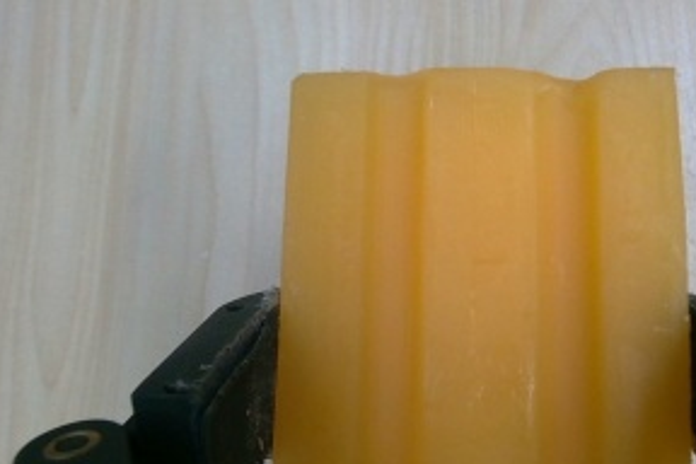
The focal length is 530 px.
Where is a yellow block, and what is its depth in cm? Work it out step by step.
Position in the image: (482, 419)
Edge pixels: (281, 325), (687, 325)
Size in pixels = 687 − 281 = 406 px
True size ≈ 6.3 cm
Depth = focal length × true size / size in pixels = 530 × 6.3 / 406 = 8.2 cm
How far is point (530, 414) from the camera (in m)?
0.077
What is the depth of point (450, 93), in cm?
8.3
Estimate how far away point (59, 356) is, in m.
0.185
